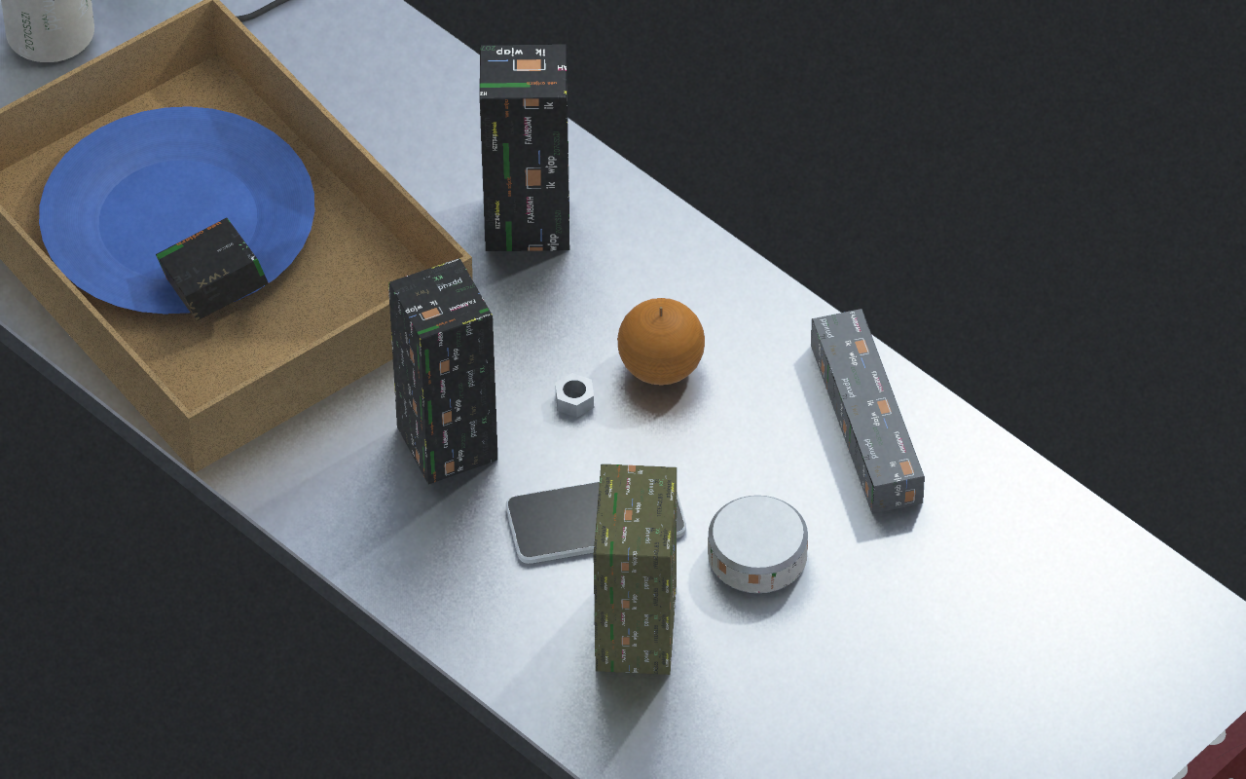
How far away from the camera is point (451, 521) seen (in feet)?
14.91

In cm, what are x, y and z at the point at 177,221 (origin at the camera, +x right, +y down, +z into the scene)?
(-40.0, -15.1, 475.3)

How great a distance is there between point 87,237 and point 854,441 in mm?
725

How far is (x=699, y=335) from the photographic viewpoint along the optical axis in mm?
4606

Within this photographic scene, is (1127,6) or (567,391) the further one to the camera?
(1127,6)

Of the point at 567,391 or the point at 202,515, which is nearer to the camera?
the point at 567,391

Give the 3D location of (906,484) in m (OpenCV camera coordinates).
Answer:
(0.243, 0.081, 4.525)

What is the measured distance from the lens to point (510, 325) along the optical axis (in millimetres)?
4682

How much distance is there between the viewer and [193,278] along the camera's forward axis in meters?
4.64

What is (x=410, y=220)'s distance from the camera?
469.7 cm

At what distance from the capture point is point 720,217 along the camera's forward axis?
6.01 m

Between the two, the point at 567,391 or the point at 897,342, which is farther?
the point at 897,342

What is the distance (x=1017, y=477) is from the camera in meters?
4.57

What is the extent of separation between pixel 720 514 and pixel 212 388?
475mm

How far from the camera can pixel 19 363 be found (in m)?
5.88

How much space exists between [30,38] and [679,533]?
2.665 feet

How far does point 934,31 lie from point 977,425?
1.65m
